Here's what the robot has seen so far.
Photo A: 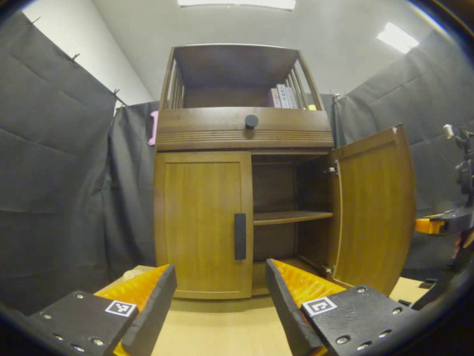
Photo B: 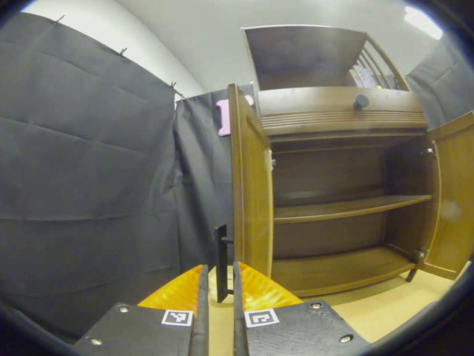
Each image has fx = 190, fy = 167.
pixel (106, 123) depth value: 68.2 cm.
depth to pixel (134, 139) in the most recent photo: 83.9 cm.
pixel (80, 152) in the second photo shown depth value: 56.7 cm.
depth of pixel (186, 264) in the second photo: 104.9 cm.
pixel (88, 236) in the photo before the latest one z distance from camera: 71.6 cm.
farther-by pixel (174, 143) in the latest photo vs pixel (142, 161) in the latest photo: 22.8 cm.
